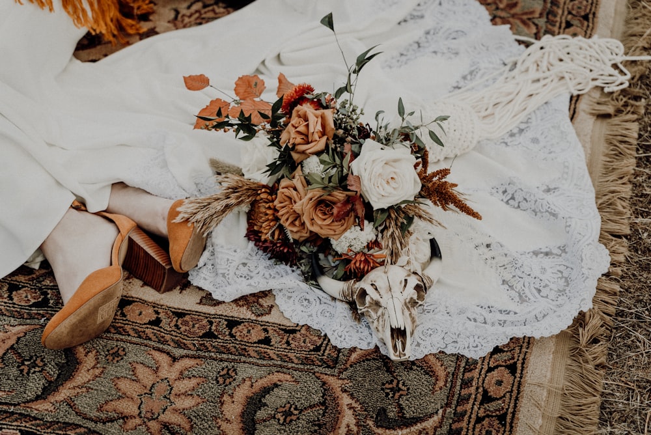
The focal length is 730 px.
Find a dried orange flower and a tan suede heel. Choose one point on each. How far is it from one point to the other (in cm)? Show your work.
Dried orange flower: at (442, 189), depth ≈ 87.5 cm
Tan suede heel: at (92, 298), depth ≈ 93.3 cm
Offset across the image ≈ 46.0 cm
Depth offset = 93.3 − 87.5 = 5.8 cm
Distance = √(offset across the image² + depth offset²) = √(46.0² + 5.8²) = 46.4 cm
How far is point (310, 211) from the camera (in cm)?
87.7
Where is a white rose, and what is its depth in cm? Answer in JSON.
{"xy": [386, 174], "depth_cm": 84.0}
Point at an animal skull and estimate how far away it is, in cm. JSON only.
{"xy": [387, 299], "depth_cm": 92.6}
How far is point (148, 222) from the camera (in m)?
1.059
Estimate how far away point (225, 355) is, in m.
0.990
